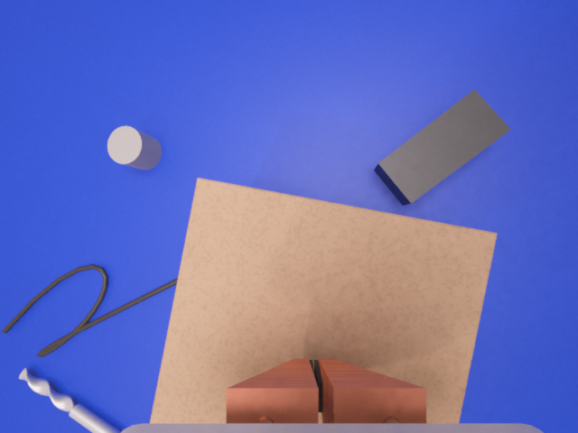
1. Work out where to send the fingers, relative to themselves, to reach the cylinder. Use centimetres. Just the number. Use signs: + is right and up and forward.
[-12.8, 12.4, 8.9]
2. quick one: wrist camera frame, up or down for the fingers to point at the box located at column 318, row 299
up
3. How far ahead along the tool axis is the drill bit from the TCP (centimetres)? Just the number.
11.8
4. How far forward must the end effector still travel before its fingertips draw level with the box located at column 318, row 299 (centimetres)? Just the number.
0.5
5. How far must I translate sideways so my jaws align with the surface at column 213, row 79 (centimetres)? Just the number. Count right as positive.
-7.3
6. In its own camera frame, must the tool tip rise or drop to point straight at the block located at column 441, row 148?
up
